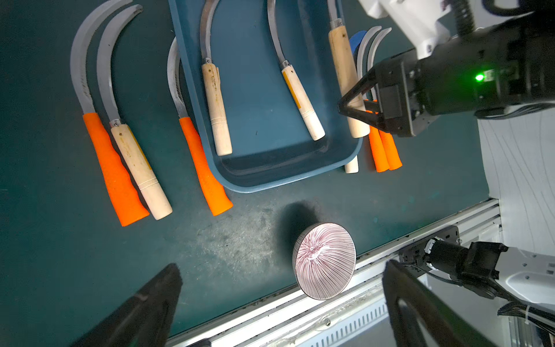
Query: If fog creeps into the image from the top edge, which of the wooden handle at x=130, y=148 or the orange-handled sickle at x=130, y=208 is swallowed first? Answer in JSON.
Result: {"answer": "the wooden handle"}
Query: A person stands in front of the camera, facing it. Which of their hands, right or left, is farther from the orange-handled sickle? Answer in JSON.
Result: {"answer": "left"}
